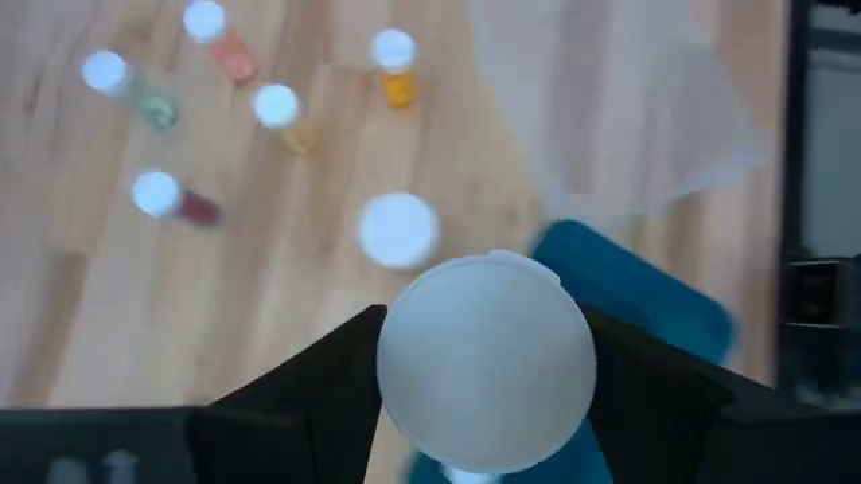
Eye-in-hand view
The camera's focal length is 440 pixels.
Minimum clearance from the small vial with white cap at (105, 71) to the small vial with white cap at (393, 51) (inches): 6
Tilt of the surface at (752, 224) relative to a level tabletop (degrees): 0
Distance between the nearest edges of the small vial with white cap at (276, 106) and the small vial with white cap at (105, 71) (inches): 3
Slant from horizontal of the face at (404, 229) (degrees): 1
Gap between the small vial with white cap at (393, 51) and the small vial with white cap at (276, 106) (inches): 2
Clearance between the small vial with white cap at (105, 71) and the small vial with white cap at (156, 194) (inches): 2
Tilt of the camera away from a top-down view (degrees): 9
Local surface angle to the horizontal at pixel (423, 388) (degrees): 9
